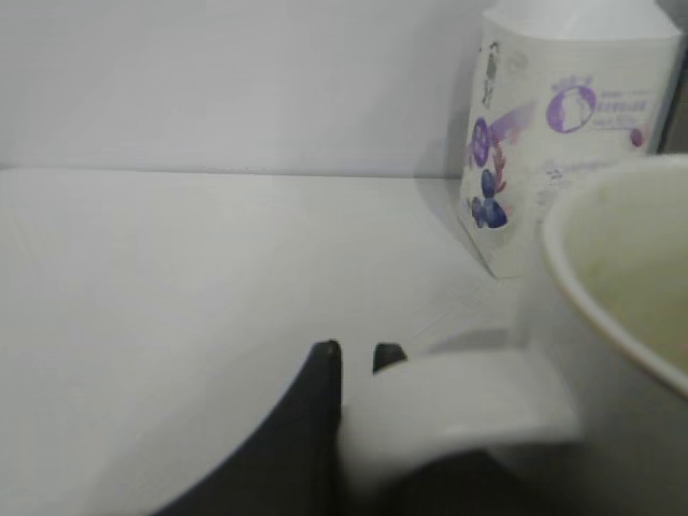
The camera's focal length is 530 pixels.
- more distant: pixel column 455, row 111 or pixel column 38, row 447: pixel column 455, row 111
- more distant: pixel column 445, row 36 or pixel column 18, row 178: pixel column 18, row 178
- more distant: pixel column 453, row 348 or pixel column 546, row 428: pixel column 453, row 348
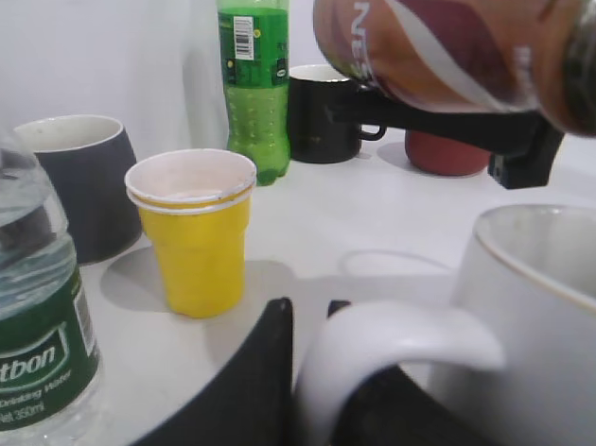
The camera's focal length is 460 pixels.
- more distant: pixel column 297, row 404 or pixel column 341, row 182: pixel column 341, row 182
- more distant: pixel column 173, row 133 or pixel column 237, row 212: pixel column 173, row 133
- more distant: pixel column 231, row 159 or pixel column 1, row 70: pixel column 1, row 70
